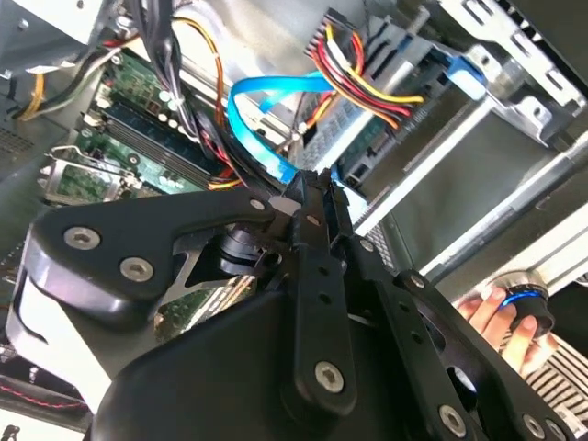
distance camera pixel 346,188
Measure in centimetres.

roughly 18.4 cm

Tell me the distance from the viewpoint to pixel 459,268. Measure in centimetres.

roughly 19.1 cm

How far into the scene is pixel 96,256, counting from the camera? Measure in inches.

roughly 2.7 in

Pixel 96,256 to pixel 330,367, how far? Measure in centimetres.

roughly 4.8 cm

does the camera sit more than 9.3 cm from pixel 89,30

yes

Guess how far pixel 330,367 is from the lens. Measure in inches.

roughly 2.6 in

